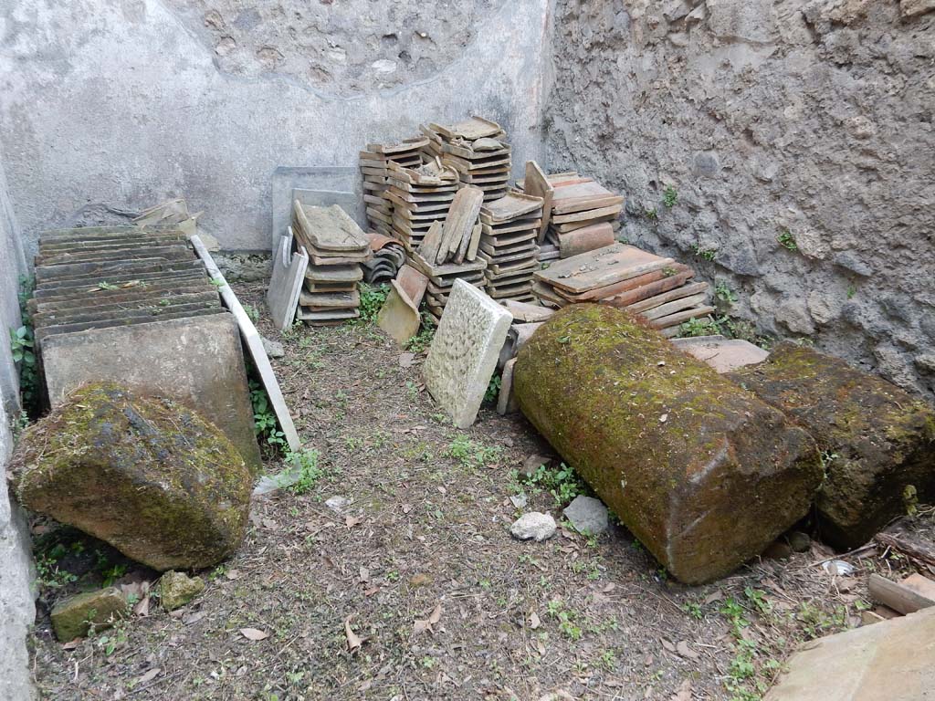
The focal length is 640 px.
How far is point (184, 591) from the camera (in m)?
2.61
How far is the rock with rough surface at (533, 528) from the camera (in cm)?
312.1
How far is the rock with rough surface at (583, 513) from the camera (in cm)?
319.3
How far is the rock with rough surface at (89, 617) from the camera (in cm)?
244.5
